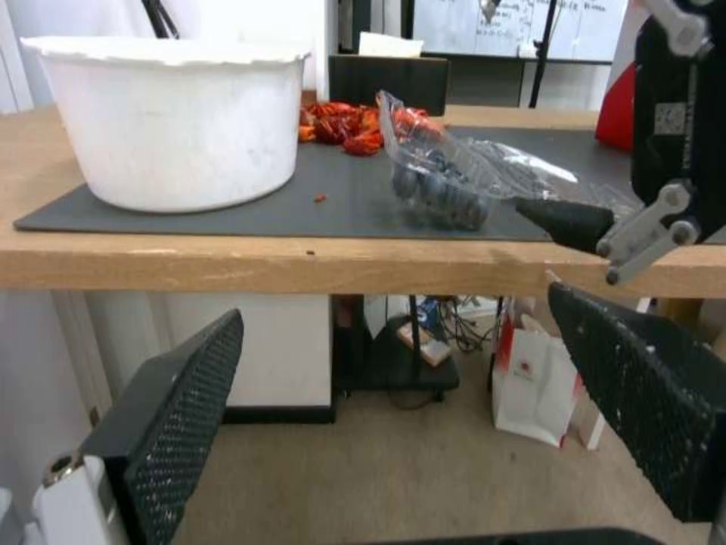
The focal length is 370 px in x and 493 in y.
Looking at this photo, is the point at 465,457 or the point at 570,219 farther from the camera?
the point at 465,457

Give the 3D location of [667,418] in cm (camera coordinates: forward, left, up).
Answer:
(7.5, -6.3, -2.2)

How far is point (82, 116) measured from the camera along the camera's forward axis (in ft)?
0.862

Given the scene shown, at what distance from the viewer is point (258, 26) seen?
780 millimetres

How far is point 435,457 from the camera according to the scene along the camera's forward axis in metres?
1.101

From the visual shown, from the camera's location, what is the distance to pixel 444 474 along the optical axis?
3.475ft

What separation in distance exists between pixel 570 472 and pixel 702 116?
115.5cm

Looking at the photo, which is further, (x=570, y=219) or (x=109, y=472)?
(x=570, y=219)

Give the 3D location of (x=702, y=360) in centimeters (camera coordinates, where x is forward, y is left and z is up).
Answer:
(7.7, -7.2, -1.4)

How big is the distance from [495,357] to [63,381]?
3.899 ft

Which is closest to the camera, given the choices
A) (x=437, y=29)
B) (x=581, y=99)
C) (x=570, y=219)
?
(x=570, y=219)

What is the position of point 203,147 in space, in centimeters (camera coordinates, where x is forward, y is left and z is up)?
(27.6, 12.0, 7.2)

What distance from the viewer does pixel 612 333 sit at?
0.297ft

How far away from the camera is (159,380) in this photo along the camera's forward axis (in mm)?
81

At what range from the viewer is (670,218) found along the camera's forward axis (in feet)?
0.549

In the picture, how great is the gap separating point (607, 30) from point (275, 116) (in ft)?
10.121

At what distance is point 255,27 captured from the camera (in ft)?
2.567

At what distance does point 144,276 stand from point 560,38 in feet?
9.878

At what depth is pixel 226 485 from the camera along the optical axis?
101.3cm

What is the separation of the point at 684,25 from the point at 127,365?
1.282m

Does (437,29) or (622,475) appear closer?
(622,475)

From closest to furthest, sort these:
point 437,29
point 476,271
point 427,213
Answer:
point 476,271 → point 427,213 → point 437,29
